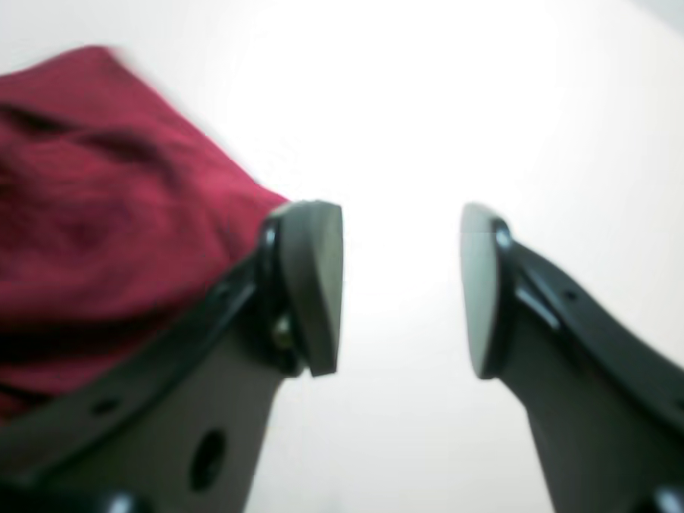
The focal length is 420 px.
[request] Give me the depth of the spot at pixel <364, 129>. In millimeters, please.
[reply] 292 millimeters
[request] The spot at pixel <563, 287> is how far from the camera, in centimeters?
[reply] 7.3 centimeters
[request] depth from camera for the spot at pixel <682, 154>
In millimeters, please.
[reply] 308 millimeters
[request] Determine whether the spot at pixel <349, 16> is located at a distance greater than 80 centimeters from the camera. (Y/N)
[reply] N
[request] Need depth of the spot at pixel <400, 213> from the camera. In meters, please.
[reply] 0.269 meters
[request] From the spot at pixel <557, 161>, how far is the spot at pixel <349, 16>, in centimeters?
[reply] 19.9 centimeters
